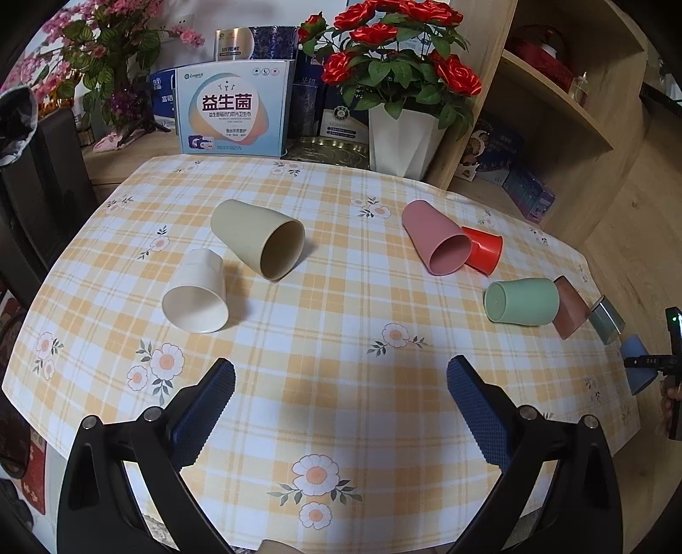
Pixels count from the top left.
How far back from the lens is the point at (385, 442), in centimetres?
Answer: 20.1 cm
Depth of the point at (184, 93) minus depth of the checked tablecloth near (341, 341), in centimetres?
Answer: 13.6 cm
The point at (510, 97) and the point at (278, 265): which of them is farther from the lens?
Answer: The point at (510, 97)
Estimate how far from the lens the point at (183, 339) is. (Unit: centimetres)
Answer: 22.5 cm
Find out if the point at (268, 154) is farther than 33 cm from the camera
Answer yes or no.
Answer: Yes
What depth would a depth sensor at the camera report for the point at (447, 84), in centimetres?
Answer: 28.4 cm
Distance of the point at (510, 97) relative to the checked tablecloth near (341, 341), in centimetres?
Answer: 89.0 cm
